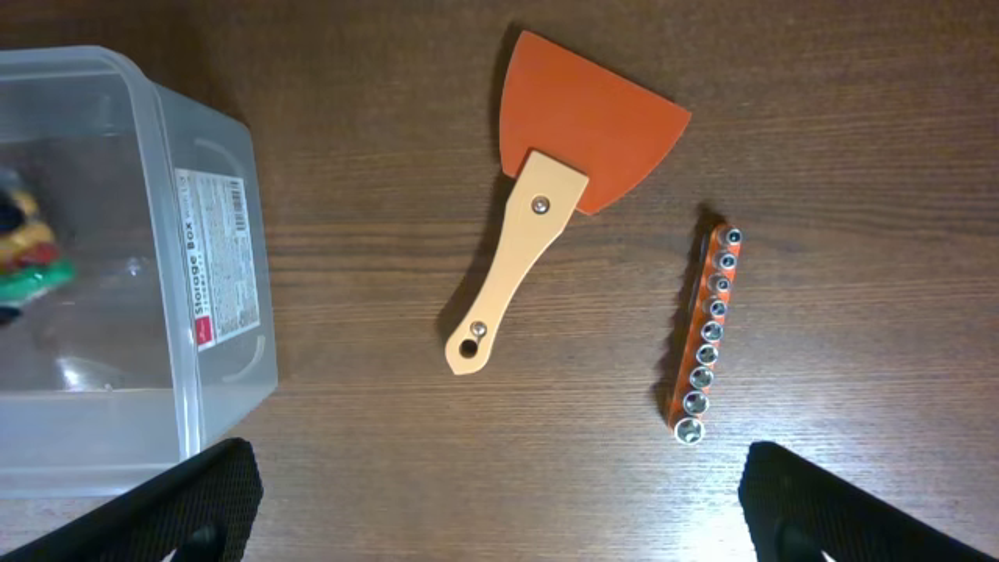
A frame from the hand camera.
[request] does the socket strip fall within 15 cm of gripper tips
(yes/no)
[reply] No
[request] By how much, and which way, is the scraper off to the side of the gripper (cm)? Roughly is fine.
[reply] Right 2 cm
[request] Looking down the gripper's axis, how far ahead of the tips is the scraper (cm)? Roughly is fine.
[reply] 19 cm
